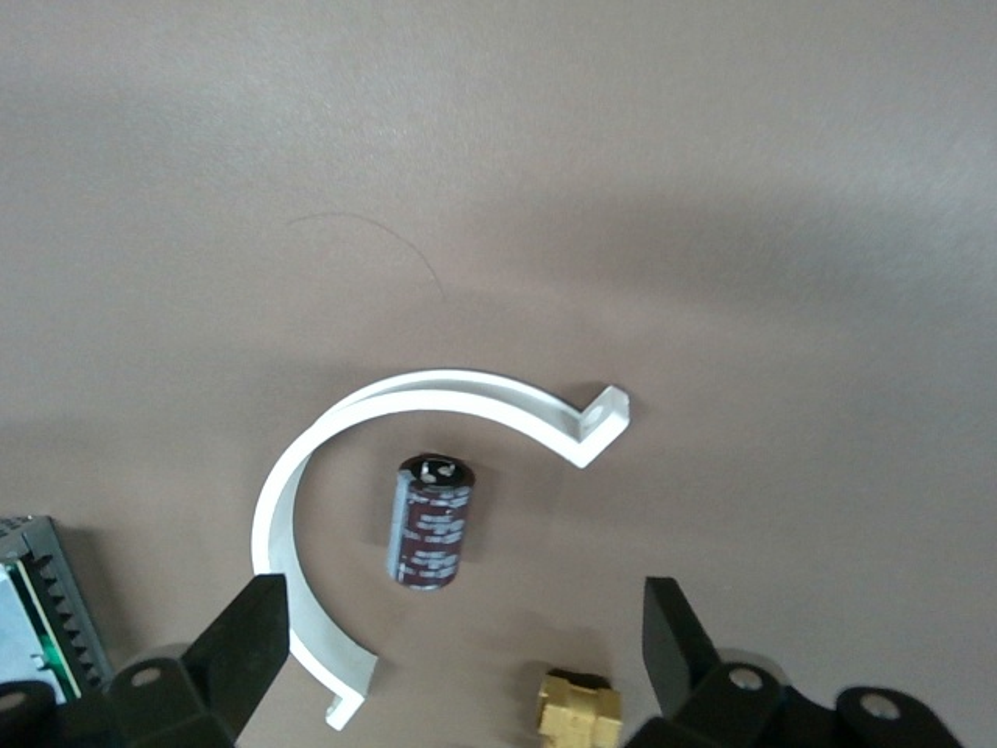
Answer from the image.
remaining end effector advance to the white C-shaped clip at (452, 391)?
a. 1.2 inches
b. 2.2 inches
-> b
Would the tool's pointing direction hit within 1 inch of the white C-shaped clip at (452, 391)?
a. Yes
b. No
-> b
